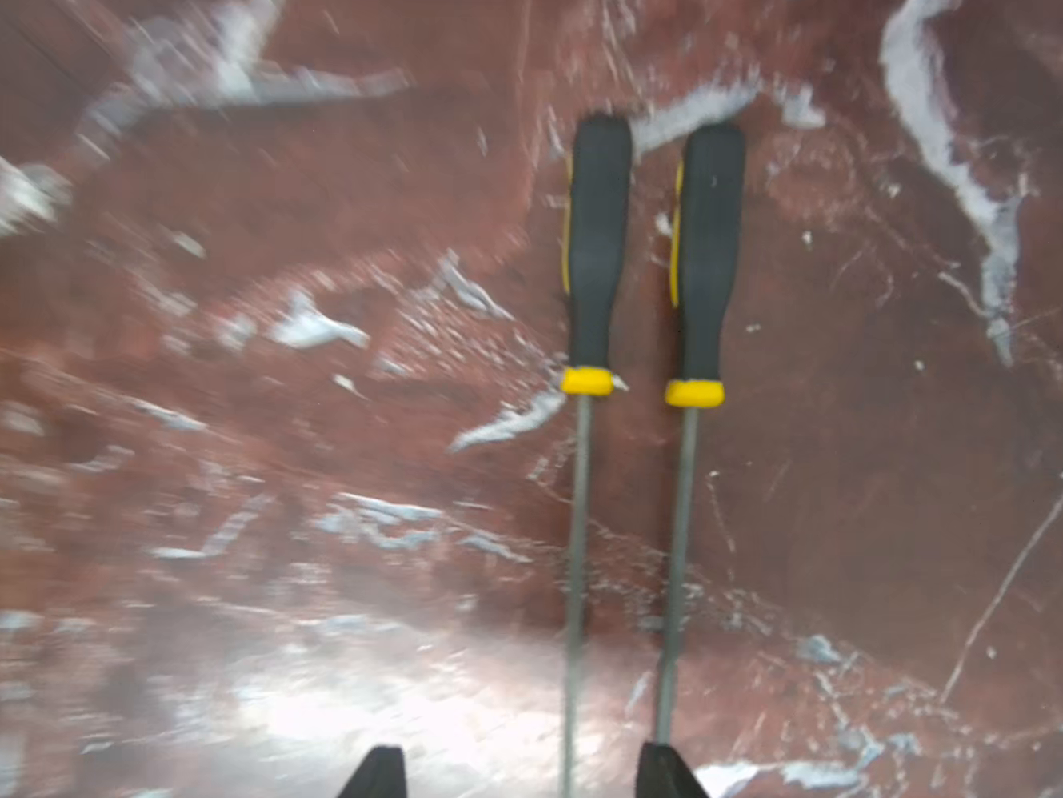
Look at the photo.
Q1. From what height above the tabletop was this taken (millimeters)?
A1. 148 mm

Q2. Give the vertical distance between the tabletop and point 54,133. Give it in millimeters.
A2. 0 mm

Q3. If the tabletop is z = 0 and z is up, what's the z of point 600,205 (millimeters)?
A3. 16 mm

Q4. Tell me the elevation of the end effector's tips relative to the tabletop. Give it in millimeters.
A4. 56 mm

